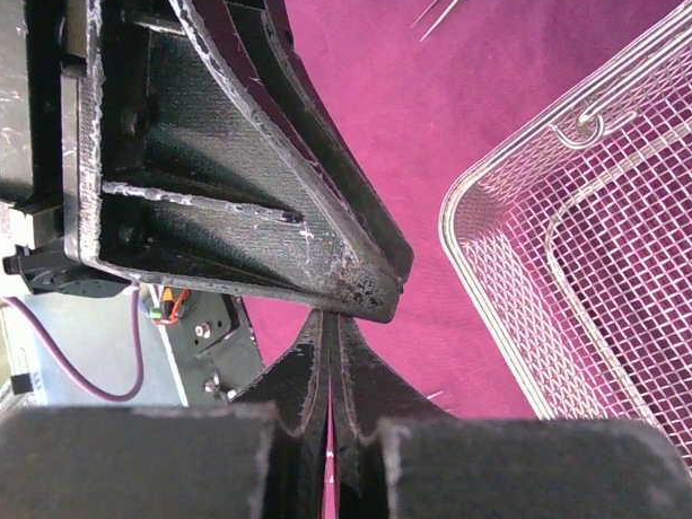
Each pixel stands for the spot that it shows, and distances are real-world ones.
point-to-point distance the spot at x=111, y=53–the spot at x=383, y=290: 84 mm
estimated depth of the spot at x=111, y=53: 105 mm
the spot at x=618, y=315 to the spot at x=383, y=290 depth separation: 113 mm
the spot at x=431, y=55 z-depth: 298 mm
deeper object, the spot at x=672, y=152 vs the spot at x=158, y=271: The spot at x=672, y=152
